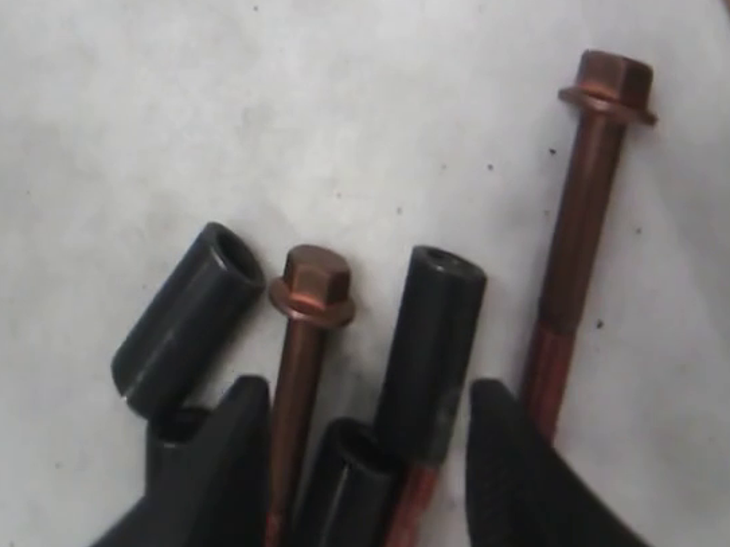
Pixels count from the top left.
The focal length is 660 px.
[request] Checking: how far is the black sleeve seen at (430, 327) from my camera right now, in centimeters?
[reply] ~13.2 cm.
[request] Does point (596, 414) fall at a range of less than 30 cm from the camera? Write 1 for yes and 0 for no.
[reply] 1
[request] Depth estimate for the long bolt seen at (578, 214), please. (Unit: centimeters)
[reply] ~13.1 cm.
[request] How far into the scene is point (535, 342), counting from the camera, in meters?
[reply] ~0.140 m.
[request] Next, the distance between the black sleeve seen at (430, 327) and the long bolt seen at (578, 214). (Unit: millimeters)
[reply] ~36 mm.
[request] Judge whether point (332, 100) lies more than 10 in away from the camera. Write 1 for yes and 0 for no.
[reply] 0
